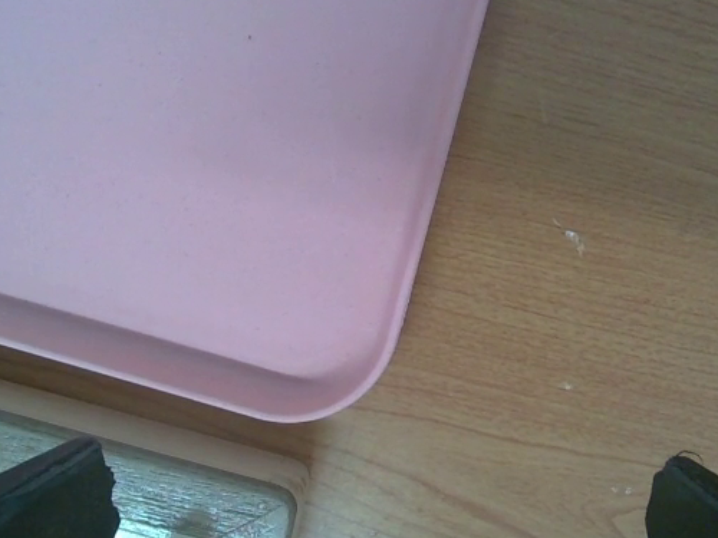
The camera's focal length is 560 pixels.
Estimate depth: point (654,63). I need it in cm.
approximately 16.8 cm

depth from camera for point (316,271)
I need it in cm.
approximately 17.9 cm

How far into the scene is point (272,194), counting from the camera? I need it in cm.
approximately 18.0 cm

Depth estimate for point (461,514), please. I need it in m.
approximately 0.180 m

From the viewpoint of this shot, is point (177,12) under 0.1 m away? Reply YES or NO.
NO

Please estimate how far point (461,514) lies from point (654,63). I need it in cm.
approximately 15.4 cm

